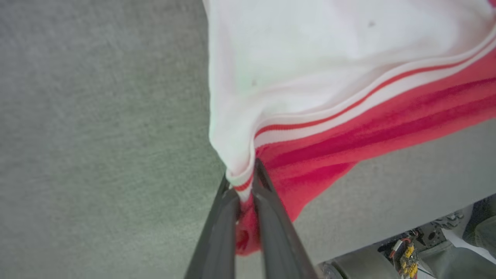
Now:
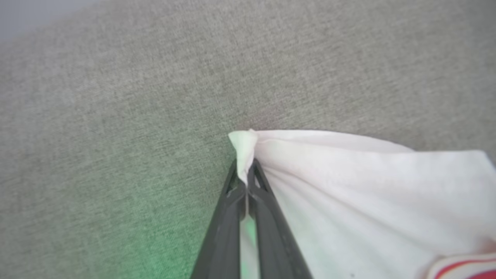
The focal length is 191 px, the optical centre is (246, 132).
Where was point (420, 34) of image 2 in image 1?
out of view
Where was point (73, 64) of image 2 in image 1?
out of view
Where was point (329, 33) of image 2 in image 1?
out of view
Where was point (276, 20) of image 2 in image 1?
out of view
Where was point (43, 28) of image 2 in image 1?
out of view
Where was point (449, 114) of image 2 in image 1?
out of view
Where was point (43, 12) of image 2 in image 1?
out of view
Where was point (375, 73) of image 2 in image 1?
out of view
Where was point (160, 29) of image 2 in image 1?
out of view
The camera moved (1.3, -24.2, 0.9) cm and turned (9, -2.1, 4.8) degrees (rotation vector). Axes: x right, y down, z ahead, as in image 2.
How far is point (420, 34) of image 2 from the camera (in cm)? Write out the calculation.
Match in image 1: out of view, so can't triangulate
Depth ≈ 12.4 cm
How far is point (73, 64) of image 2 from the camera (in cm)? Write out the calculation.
Match in image 1: out of view, so can't triangulate
Depth ≈ 10.5 cm
